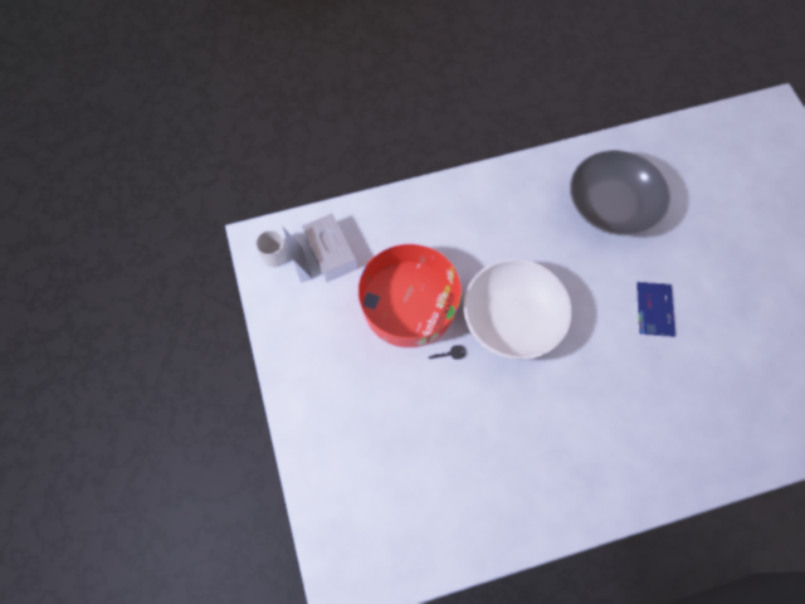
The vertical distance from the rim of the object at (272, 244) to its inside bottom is 40 mm.
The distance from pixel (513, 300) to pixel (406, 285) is 163 mm.
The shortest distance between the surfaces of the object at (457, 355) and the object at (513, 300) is 27 mm.
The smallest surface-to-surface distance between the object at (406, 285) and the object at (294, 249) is 83 mm.
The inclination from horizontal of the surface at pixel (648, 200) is 35°.
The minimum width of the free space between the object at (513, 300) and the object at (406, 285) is 7 mm.
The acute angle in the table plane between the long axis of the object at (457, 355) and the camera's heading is 80°.
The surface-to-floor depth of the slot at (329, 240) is 5 mm.
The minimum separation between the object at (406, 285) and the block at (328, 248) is 25 mm.
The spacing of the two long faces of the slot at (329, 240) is 22 mm.
